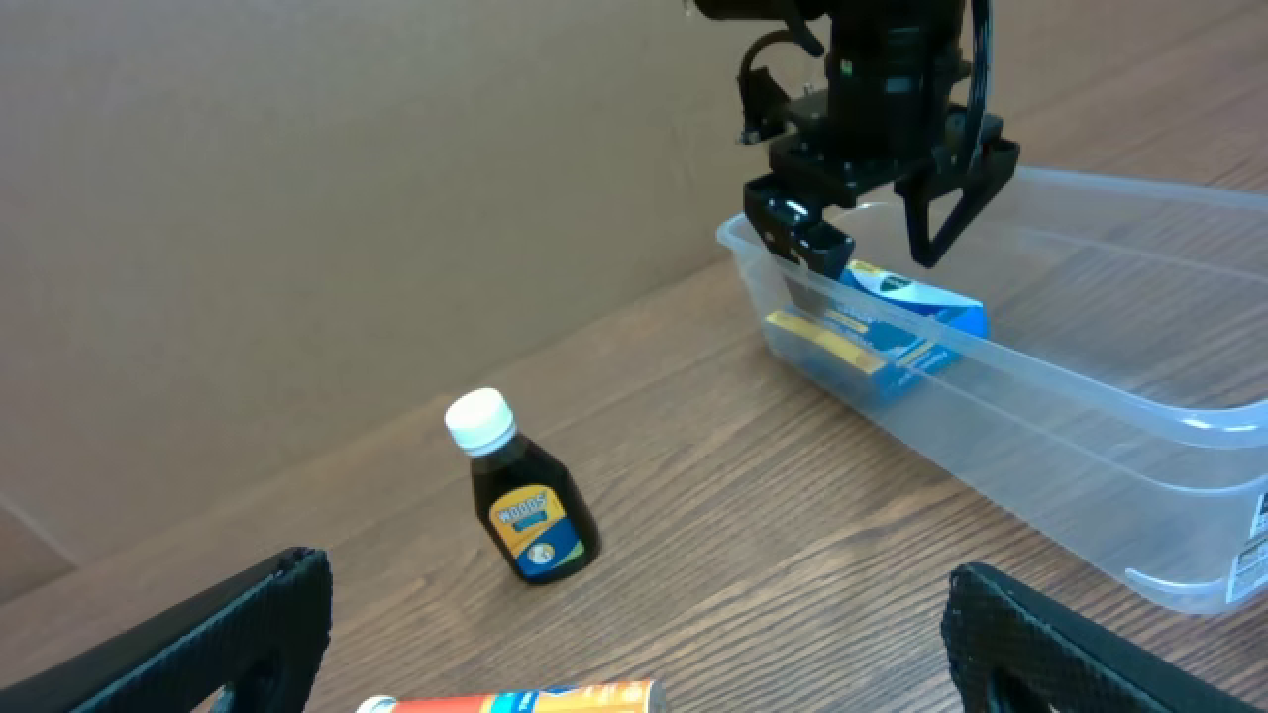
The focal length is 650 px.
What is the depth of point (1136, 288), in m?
0.37
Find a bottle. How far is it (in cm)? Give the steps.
Location: (535, 515)
Opposite edges: (475, 508), (559, 462)
Apparent size = √((559 − 475)² + (508 − 462)²) = 96 px
Real size ≈ 4.8 cm
Depth = focal length × real size / apparent size = 650 × 4.8 / 96 = 32.5 cm
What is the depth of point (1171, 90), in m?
0.59
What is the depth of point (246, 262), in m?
0.52
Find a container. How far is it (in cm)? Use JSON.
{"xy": [1090, 414], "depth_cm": 20.3}
